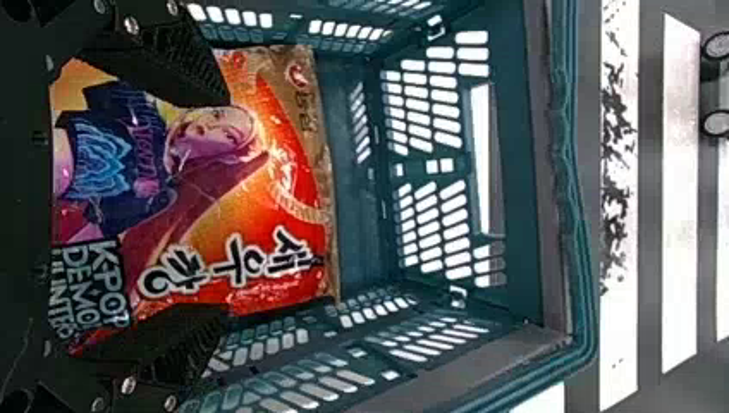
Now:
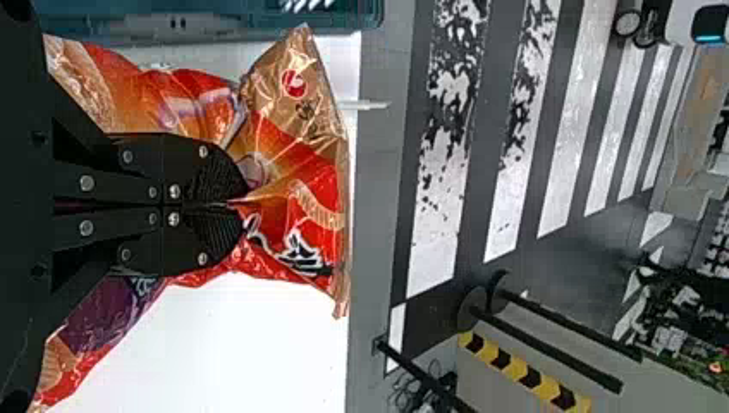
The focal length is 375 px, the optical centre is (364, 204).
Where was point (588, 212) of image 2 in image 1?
[721, 335]
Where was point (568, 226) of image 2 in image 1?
[699, 354]
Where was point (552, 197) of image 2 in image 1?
[670, 317]
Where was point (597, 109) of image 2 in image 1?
[703, 212]
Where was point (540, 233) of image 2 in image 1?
[666, 367]
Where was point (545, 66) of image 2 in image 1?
[633, 176]
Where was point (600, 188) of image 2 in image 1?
[726, 301]
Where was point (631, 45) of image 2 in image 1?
[726, 143]
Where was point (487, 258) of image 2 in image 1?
[604, 404]
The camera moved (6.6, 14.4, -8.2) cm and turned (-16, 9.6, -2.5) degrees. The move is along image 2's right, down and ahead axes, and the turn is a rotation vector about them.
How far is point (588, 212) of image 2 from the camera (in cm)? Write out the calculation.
In image 1: (721, 335)
Lens distortion: small
Without the rotation = (721, 335) rotated by (16, -9.6, 2.5) degrees = (599, 228)
Disparity in y = 228 − 212 = 16 px
Pixels from centre = 228 − 204 = 24 px
Depth = (focal length × move down − pixels from centre × move ahead) / disparity = (375 × 14.4 − 24 × (-8.2)) / 16 = (5400 − (-196.8)) / 16 = 5596.8 / 16 = 349.8 cm
